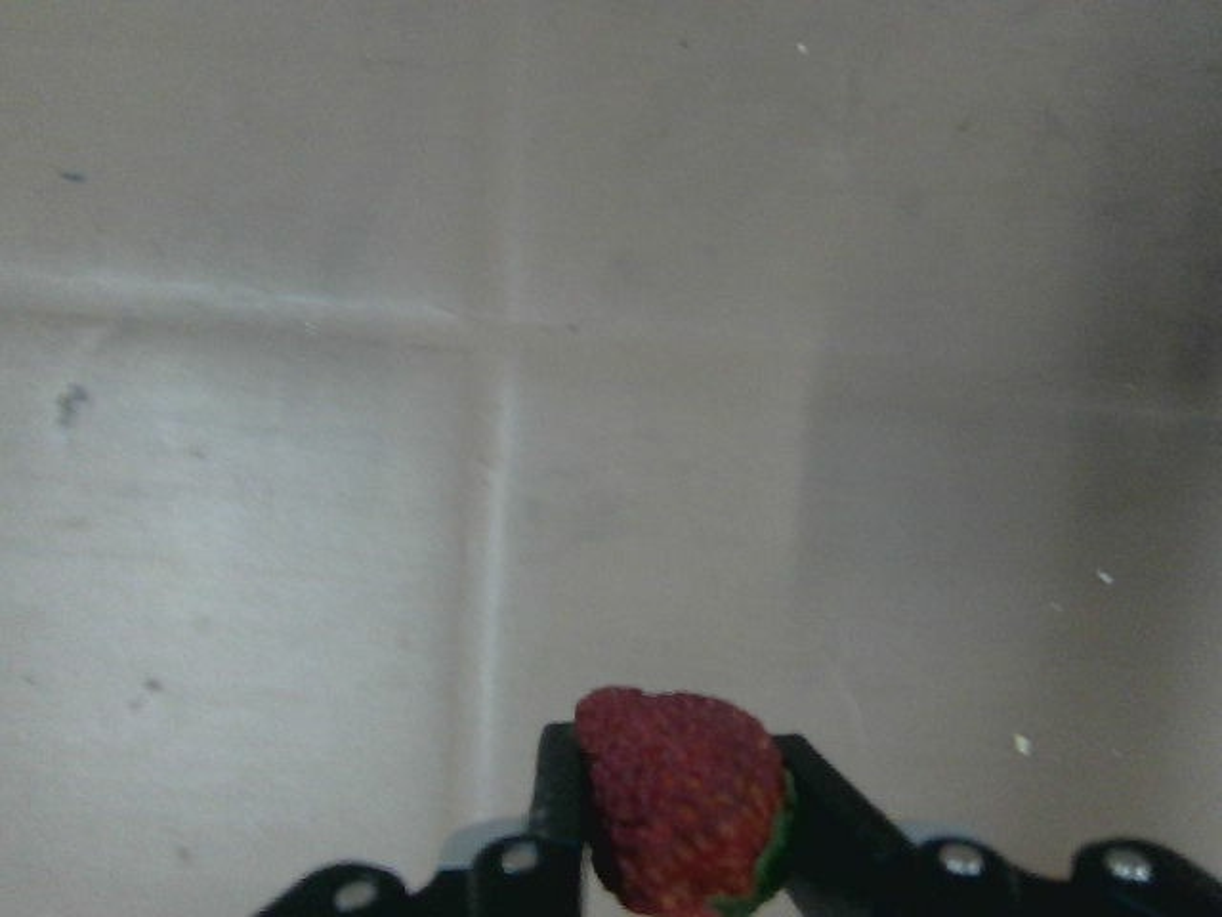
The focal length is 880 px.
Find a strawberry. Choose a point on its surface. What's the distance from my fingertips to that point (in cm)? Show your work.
Where the fingertips would meet: at (682, 784), depth ~ 16.0 cm
Strawberry: at (690, 782), depth ~ 12.6 cm
Forward = object depth - fingertip depth = 12.6 - 16.0 = -3.4 cm
Right of the fingertips ~ -0.1 cm
Down from the fingertips ~ -1.3 cm
Total distance = sqrt(forward**2 + right**2 + down**2) = sqrt((-3.4)**2 + (-0.1)**2 + (-1.3)**2) = 3.6 cm
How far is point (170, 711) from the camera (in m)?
0.26
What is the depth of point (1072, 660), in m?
0.26
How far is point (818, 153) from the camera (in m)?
0.24
